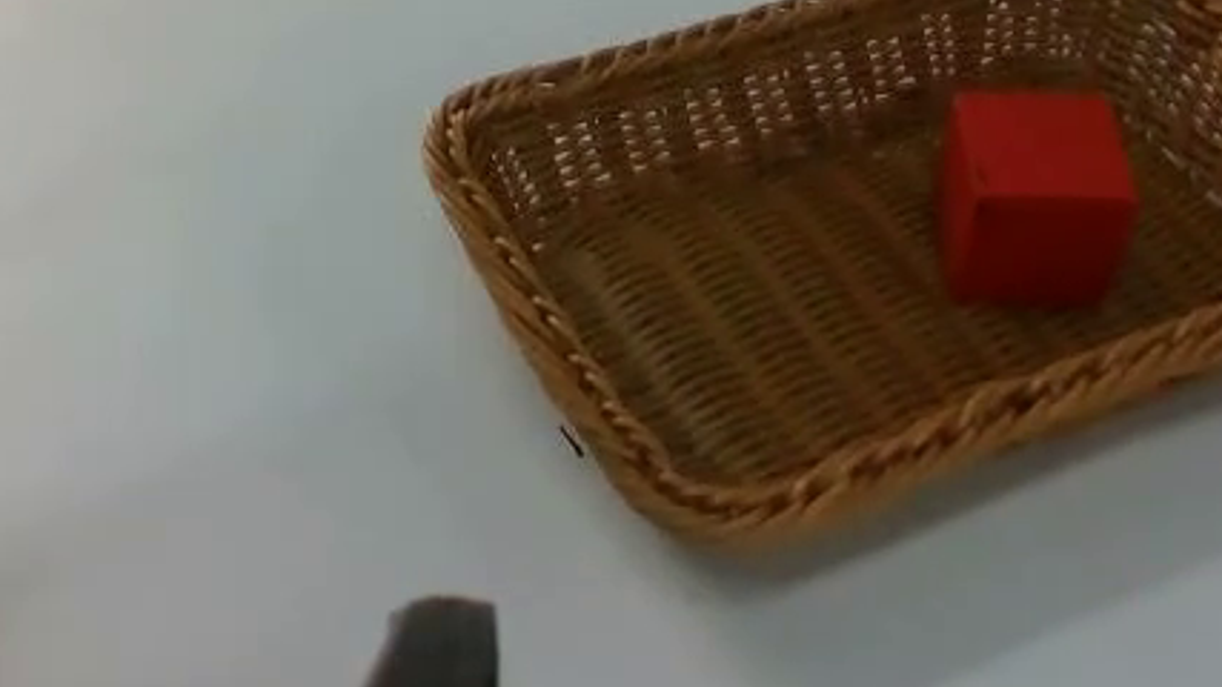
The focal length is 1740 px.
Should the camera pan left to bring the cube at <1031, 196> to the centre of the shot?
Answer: no
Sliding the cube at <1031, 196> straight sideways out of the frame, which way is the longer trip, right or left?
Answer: left
